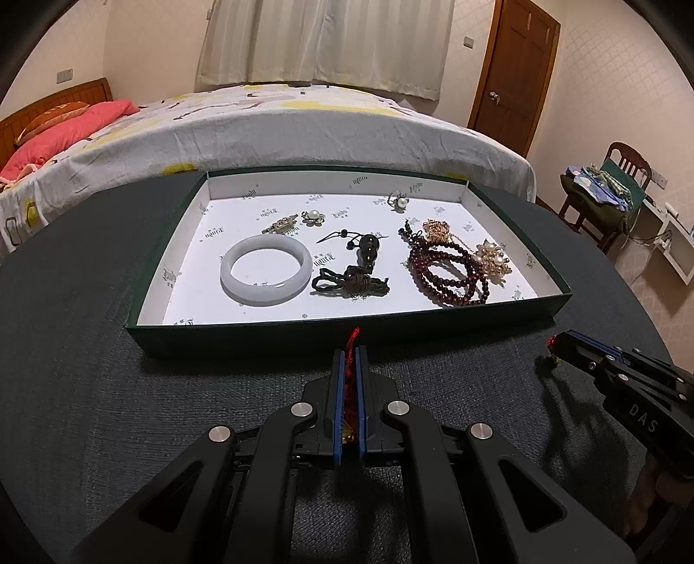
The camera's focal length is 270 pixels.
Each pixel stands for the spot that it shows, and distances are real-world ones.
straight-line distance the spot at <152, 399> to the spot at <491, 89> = 245.8 centimetres
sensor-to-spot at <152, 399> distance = 11.1 centimetres
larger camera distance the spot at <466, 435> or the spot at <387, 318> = the spot at <387, 318>
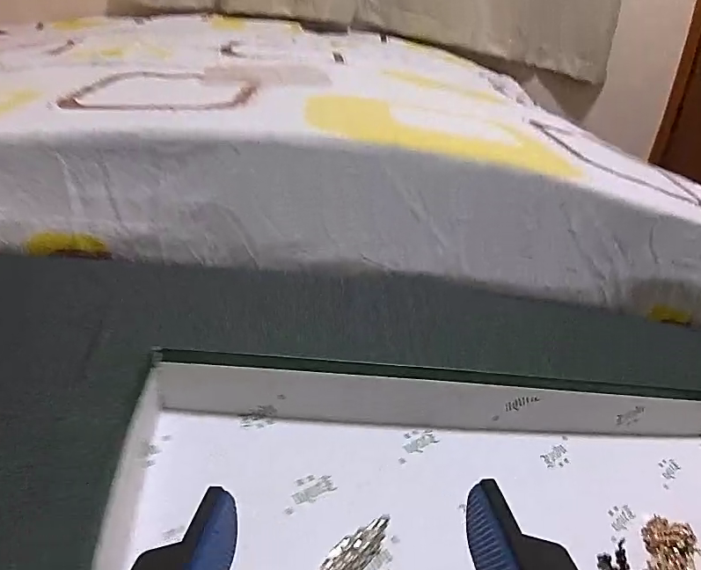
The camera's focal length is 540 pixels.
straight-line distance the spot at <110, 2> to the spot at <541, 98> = 151.5 centimetres
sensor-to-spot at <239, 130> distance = 41.5 centimetres
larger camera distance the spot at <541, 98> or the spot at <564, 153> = the spot at <541, 98>
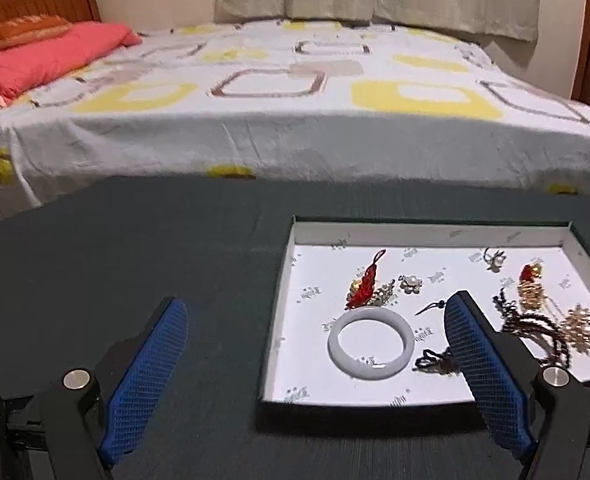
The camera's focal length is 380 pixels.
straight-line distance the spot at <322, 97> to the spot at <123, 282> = 44.0 centimetres
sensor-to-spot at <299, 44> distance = 111.0 centimetres
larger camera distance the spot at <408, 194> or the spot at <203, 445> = the spot at <408, 194>
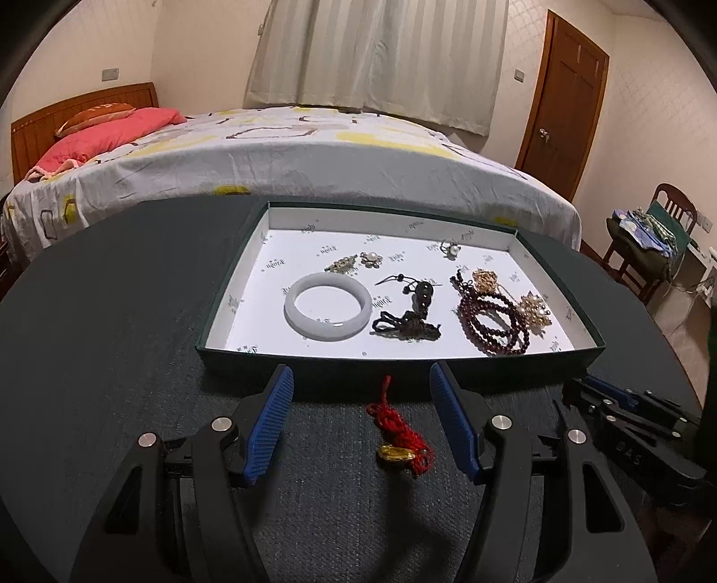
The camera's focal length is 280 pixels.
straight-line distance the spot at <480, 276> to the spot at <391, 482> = 22.5 centimetres
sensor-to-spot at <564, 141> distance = 153.8 centimetres
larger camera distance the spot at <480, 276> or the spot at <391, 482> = the spot at <480, 276>
